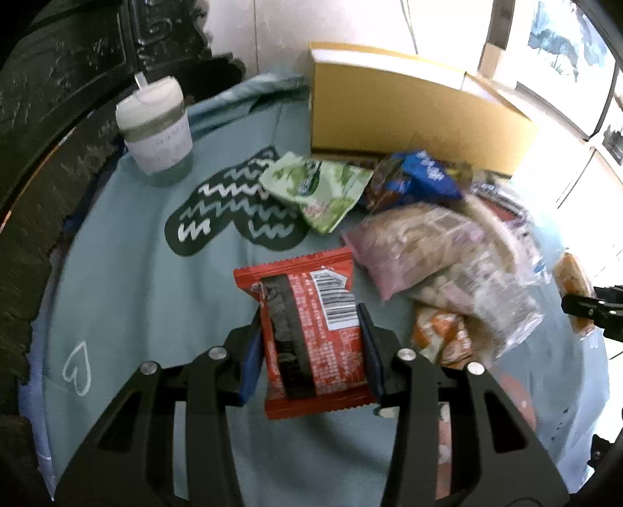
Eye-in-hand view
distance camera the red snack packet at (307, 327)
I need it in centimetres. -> 9.3
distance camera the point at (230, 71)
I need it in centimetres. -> 29.0
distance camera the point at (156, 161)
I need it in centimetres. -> 20.9
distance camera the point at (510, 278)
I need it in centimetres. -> 12.4
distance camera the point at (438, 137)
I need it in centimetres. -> 23.0
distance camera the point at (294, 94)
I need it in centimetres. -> 36.3
